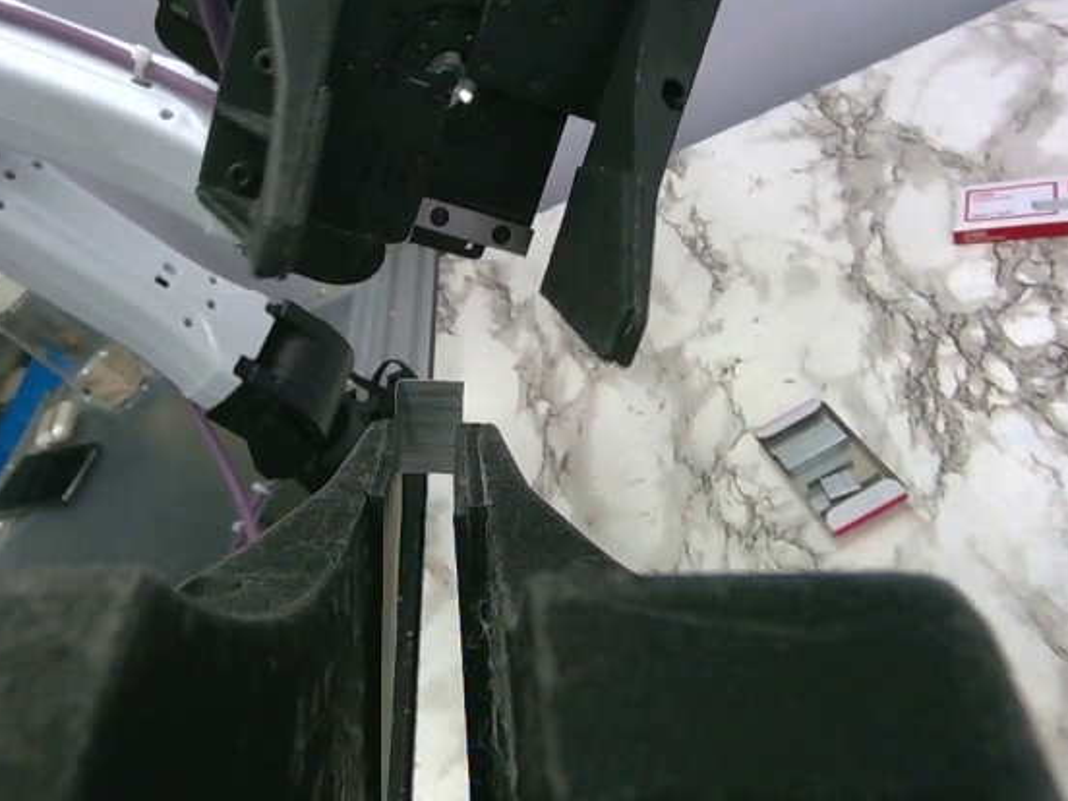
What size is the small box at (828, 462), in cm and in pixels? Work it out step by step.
True size ≈ 6.9 cm
Opposite edges: (788, 414), (874, 517)
Apparent size = √((874 − 788)² + (517 − 414)²) = 134 px
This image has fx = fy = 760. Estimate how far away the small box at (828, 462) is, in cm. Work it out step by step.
Distance = focal length × true size / apparent size = 760 × 6.9 / 134 = 39.1 cm
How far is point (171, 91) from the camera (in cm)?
33.4
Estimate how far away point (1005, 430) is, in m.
0.356
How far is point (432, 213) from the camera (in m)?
0.232
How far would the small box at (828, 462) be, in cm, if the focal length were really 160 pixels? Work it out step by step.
Distance = focal length × true size / apparent size = 160 × 6.9 / 134 = 8.2 cm
